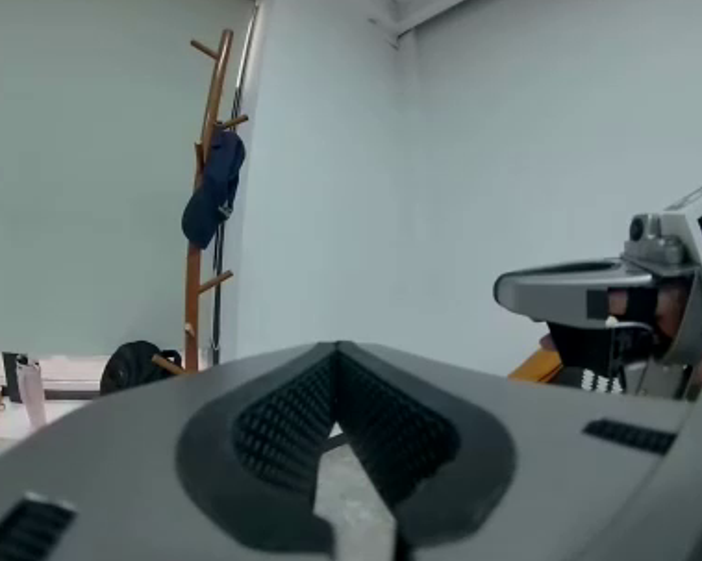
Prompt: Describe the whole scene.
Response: The view looks past a grey gripper with black textured pads into a room with pale walls. On the left, a dark blue cap hangs from a wooden stand with pegs, with a black bag and a pink bottle lower down. On the right, part of another grey device is visible with some fingers showing.

Prompt: If I'm looking through this camera, how far away is the surface at <460, 300>?
Response: Its depth is about 138.9 centimetres.

Prompt: Quick sanity check: the surface at <252, 373> more than 20 centimetres out from the camera?
Response: no

Prompt: I'm trying to figure out if the surface at <97, 230> or the cap at <213, 187> is closer to the camera. Which?
Response: The cap at <213, 187> is nearer the lens.

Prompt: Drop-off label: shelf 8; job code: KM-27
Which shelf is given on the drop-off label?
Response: The drop-off label gives shelf 8.

Prompt: Need depth of the surface at <510, 102> from the camera.
Response: The surface at <510, 102> sits about 106.1 centimetres away.

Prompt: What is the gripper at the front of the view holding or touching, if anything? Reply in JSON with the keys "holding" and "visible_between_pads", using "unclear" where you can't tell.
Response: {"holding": "unclear", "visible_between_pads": "a pale grey tapered shape"}

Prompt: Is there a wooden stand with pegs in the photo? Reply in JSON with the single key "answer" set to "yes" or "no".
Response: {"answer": "yes"}

